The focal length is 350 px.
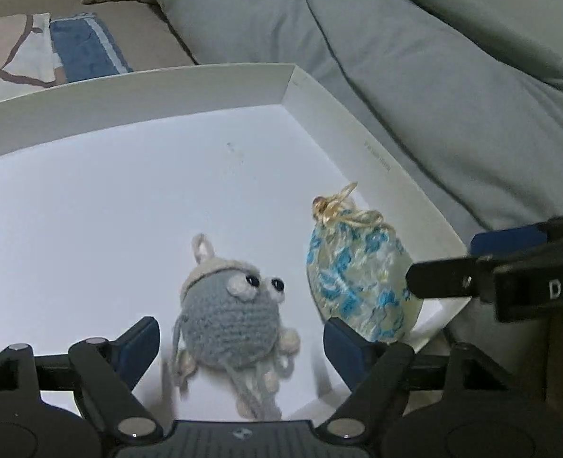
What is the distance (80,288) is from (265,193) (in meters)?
0.157

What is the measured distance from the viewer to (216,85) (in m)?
0.309

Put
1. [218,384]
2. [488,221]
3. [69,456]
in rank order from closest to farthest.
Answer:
1. [69,456]
2. [218,384]
3. [488,221]

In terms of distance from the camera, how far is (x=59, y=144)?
244mm

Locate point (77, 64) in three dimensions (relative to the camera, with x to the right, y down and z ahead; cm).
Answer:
(-22.4, -19.0, 31.9)

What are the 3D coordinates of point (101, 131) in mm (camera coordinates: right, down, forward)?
(-151, -85, 266)

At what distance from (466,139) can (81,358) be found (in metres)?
0.290

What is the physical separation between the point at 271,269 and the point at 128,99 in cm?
18.5

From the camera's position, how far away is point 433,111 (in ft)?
0.902

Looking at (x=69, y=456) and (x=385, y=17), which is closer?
(x=69, y=456)

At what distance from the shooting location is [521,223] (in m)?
0.227

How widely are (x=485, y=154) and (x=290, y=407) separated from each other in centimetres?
23.1

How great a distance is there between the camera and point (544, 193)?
0.712 ft

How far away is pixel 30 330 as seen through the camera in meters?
0.158

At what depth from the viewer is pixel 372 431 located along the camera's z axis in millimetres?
61

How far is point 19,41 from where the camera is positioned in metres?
0.307
